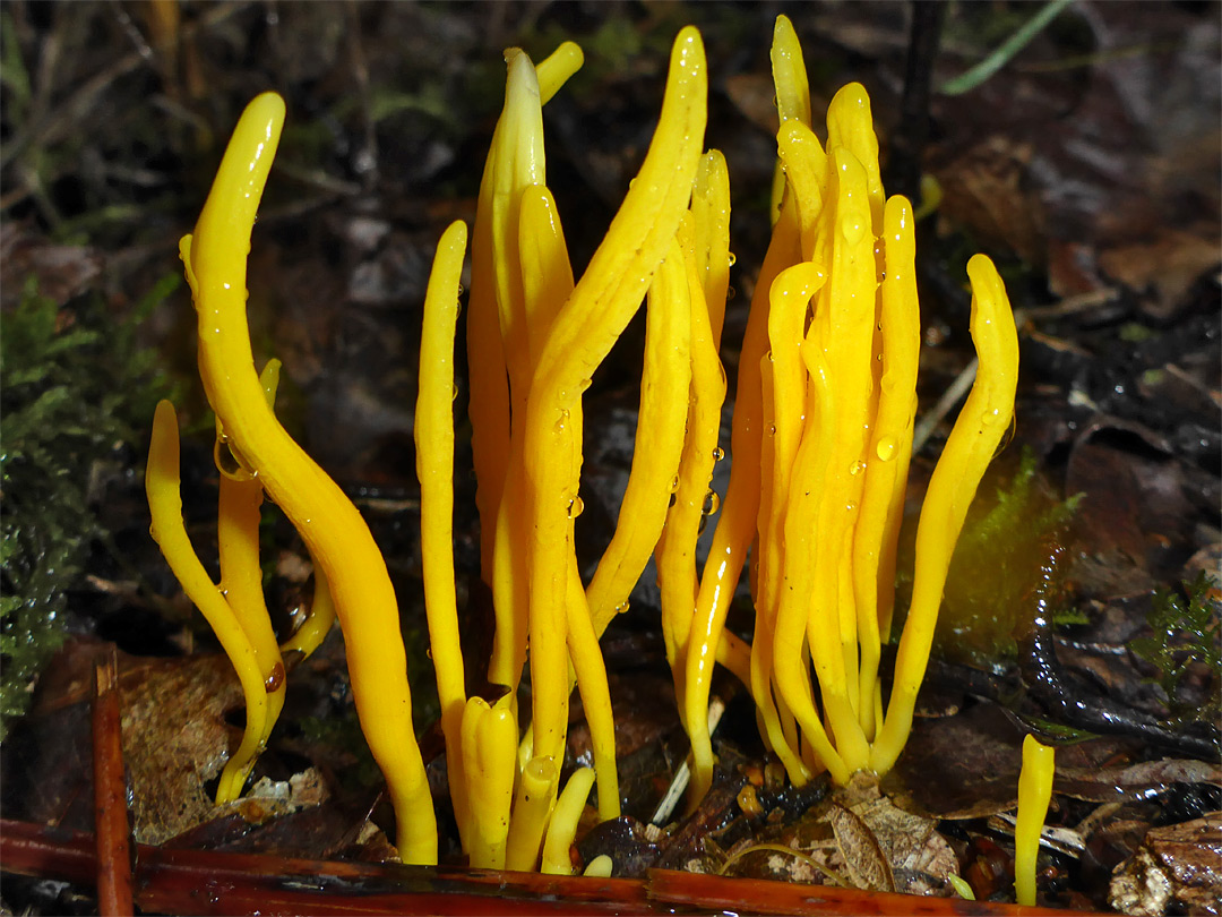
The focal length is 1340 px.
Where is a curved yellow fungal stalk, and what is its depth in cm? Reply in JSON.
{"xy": [297, 472], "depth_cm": 9.0}
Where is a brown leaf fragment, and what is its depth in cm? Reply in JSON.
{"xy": [177, 738], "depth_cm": 11.3}
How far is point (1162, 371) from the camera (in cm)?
15.5
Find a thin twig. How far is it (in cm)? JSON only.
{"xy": [685, 770], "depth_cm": 11.4}
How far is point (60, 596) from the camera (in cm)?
12.7
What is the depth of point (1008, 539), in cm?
12.9
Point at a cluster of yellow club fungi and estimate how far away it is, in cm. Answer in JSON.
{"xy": [533, 463], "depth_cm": 9.3}
